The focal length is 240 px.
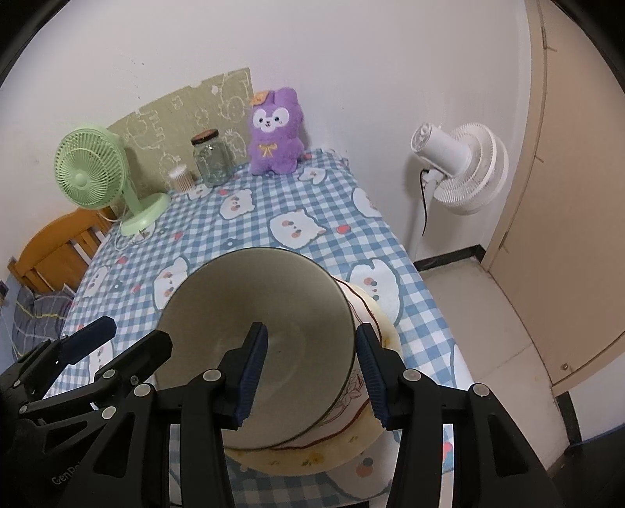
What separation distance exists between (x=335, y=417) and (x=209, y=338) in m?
0.11

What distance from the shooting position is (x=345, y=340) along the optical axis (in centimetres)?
12.3

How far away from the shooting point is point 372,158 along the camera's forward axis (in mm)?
685

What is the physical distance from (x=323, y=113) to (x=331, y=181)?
0.26 meters

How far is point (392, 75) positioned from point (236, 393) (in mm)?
765

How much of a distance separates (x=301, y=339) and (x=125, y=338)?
320 mm

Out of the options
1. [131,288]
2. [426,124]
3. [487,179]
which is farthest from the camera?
[426,124]

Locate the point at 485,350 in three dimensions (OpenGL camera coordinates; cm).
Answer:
(81.3, -38.0, -85.7)

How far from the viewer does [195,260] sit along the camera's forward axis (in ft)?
1.24

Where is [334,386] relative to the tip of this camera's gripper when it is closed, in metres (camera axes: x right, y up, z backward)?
(0.011, -0.022, 0.020)

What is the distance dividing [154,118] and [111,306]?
1.608 ft

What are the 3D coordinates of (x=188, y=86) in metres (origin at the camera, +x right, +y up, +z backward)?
(-0.310, 0.462, -0.420)

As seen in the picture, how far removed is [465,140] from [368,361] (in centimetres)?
70.4

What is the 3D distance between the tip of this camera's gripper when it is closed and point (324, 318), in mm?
17

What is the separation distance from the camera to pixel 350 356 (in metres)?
0.11

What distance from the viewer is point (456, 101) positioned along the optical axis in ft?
1.78

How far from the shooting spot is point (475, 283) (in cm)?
109.0

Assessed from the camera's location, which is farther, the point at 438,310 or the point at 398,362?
the point at 438,310

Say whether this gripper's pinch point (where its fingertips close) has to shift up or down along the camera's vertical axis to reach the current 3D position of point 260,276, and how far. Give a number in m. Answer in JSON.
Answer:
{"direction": "up", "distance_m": 0.031}

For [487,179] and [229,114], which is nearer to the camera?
[487,179]

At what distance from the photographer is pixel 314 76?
47.7 cm

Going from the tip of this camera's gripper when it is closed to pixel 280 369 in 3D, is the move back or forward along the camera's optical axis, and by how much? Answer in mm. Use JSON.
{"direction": "forward", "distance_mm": 26}

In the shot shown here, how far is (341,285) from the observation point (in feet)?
0.77

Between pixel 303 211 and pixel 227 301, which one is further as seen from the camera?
pixel 303 211

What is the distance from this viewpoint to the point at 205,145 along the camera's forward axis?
0.48m

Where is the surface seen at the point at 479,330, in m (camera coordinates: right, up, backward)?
(0.814, -0.296, -0.926)

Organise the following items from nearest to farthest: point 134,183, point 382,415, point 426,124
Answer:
point 382,415 < point 426,124 < point 134,183
